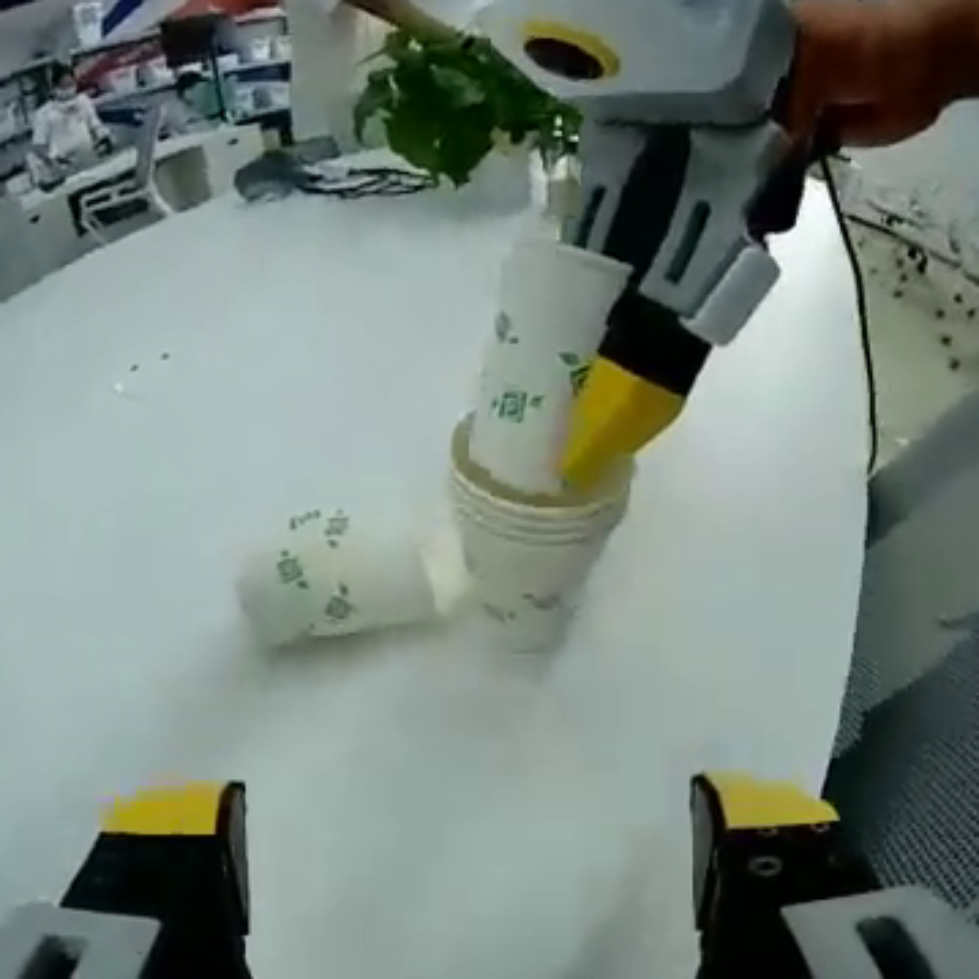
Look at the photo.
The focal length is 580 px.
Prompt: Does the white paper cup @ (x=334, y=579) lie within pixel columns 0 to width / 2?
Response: yes

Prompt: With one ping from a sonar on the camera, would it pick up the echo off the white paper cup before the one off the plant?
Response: yes

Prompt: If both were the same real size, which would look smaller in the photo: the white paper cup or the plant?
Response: the plant

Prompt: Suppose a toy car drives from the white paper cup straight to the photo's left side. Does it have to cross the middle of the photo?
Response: no

